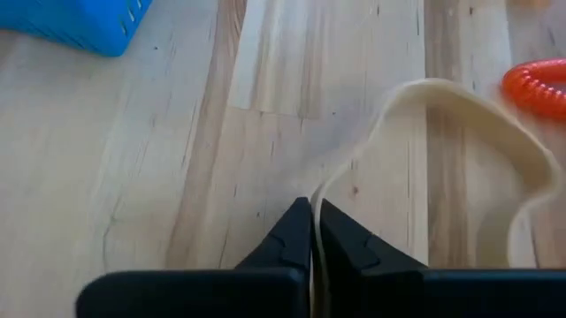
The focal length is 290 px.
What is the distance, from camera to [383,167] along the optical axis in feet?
0.384

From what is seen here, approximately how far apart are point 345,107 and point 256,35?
5.1cm

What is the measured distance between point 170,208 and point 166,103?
4.2 cm

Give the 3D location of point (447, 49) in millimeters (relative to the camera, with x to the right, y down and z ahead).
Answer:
(75, -52, 136)

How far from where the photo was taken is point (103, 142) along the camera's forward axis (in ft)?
0.357

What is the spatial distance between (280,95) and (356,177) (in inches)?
1.82

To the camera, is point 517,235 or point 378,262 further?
point 517,235

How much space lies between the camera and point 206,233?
10.4 cm

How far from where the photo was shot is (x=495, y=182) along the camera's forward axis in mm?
119

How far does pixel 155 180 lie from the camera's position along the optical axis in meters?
0.107

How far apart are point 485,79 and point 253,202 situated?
121mm

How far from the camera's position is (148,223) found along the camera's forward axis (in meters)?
0.103

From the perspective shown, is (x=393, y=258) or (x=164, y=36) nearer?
(x=393, y=258)

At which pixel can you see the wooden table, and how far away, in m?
(133, 177), 0.107 m

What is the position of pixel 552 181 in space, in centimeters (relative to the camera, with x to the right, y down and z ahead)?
(10.7, 1.0, 11.6)

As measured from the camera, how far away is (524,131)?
0.119m

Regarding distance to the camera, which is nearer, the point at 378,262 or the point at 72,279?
the point at 378,262

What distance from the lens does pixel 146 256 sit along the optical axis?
10.0 cm
